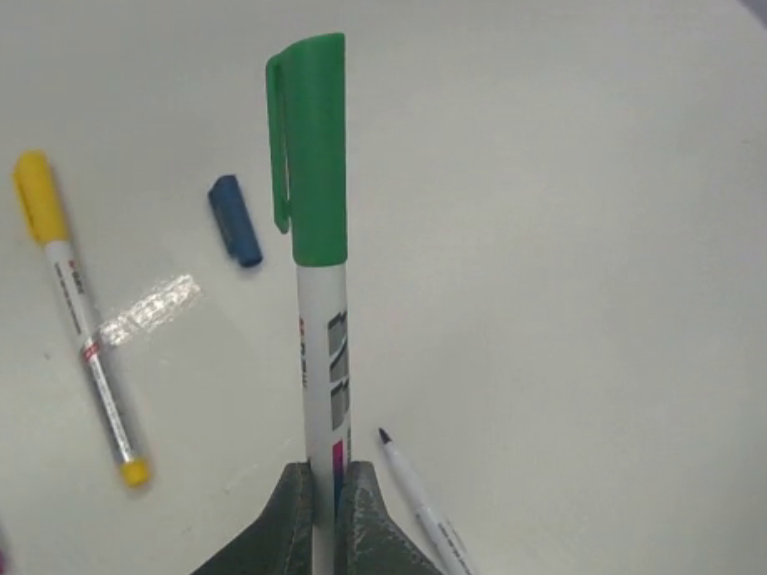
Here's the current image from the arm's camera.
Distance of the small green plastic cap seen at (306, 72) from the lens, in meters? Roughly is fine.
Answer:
0.11 meters or so.
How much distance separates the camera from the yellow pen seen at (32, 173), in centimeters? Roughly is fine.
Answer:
Close to 25 centimeters.
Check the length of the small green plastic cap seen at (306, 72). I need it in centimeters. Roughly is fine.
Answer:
I'd say 4 centimeters.
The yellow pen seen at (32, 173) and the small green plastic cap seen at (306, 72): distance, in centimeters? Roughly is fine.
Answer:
The distance is about 19 centimeters.
